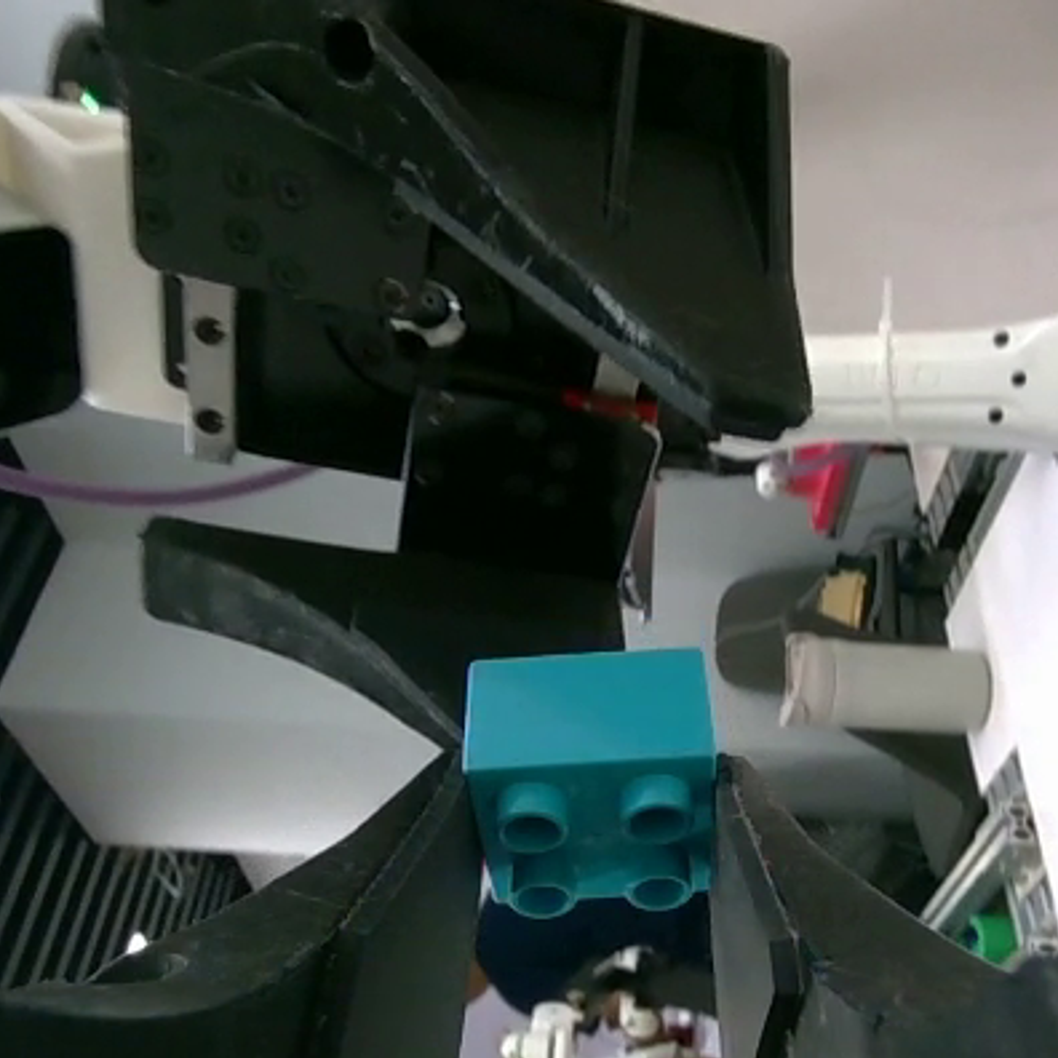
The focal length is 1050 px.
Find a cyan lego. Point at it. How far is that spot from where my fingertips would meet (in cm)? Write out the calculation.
Where the fingertips would meet: pixel (596, 768), depth ≈ 14.9 cm
Cyan lego: pixel (589, 768), depth ≈ 12.8 cm
Forward = object depth − fingertip depth = 12.8 − 14.9 = -2.1 cm
Right of the fingertips ≈ 0.0 cm
Down from the fingertips ≈ -0.3 cm
Distance = √(forward² + right² + down²) = √((-2.1)² + 0.0² + (-0.3)²) = 2.1 cm
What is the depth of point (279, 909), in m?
0.09
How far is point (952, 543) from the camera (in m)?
1.12
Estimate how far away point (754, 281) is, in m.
0.13
